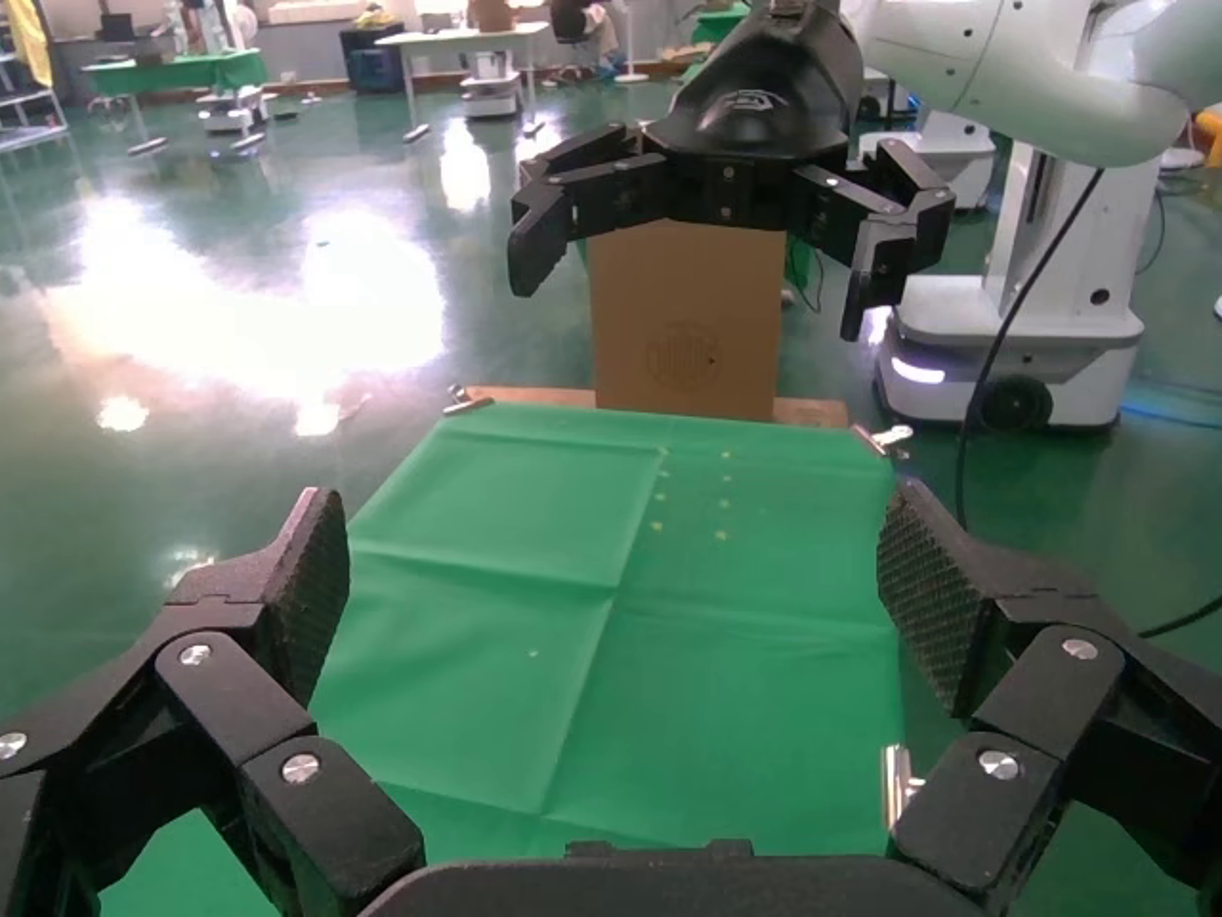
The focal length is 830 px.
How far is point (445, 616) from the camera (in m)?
0.782
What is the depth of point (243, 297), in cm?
319.8
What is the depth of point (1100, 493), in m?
1.882
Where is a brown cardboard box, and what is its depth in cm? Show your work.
Location: (682, 276)
Endpoints: (593, 311), (780, 325)
Size in the image = sqrt((780 - 593)^2 + (325 - 311)^2) = 188 px
Actual size ≈ 33.5 cm
Depth = focal length * actual size / size in the image = 830 * 33.5 / 188 = 147.9 cm
